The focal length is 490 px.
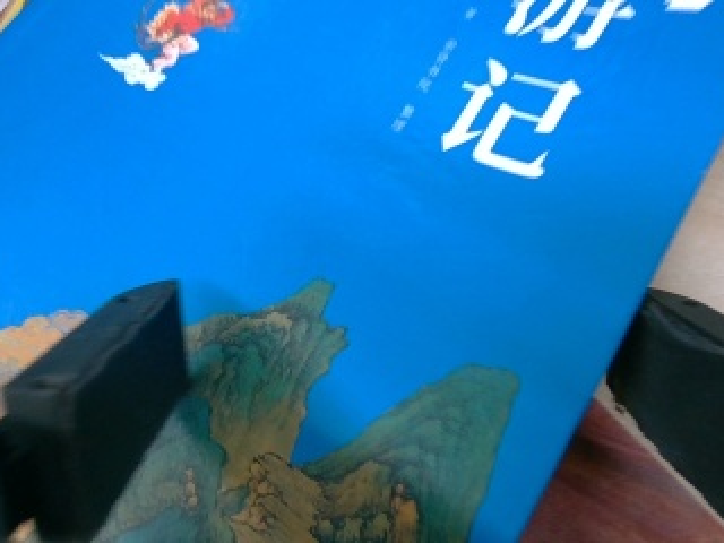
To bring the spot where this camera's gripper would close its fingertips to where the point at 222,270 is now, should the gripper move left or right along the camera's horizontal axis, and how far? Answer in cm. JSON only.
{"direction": "left", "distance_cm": 3.4}

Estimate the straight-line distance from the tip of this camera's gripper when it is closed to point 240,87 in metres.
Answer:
0.063

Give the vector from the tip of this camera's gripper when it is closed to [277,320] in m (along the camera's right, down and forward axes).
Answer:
(-0.022, 0.002, -0.024)

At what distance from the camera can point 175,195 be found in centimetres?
10.6

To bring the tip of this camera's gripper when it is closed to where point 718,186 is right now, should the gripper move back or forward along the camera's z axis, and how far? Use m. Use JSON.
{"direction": "forward", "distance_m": 0.032}

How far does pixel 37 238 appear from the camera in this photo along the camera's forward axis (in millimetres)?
113

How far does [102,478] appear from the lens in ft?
0.198

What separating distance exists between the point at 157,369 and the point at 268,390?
0.019 m

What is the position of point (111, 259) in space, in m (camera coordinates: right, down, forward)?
(-0.053, -0.003, 0.104)

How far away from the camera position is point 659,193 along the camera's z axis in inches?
3.21

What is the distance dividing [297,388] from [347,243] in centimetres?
2.7

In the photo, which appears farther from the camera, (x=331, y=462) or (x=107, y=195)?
(x=107, y=195)

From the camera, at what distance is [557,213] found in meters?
0.084

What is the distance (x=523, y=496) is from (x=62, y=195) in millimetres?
119

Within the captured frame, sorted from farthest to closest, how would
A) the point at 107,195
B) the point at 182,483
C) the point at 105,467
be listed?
1. the point at 107,195
2. the point at 182,483
3. the point at 105,467

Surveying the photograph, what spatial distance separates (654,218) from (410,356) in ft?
0.149

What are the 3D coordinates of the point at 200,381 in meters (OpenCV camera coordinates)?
(-0.029, 0.020, 0.088)

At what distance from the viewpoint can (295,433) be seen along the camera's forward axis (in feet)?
0.262

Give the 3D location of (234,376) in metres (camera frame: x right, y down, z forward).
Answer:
(-0.023, 0.019, 0.086)

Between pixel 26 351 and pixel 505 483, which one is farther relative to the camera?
pixel 26 351

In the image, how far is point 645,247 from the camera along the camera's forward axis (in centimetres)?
7.9

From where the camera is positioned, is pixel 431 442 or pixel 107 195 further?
pixel 107 195

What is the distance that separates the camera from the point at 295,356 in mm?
85

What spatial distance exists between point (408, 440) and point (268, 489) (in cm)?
2.4

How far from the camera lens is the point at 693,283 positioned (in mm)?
135

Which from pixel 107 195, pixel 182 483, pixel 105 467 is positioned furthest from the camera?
pixel 107 195

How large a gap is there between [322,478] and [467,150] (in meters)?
0.063
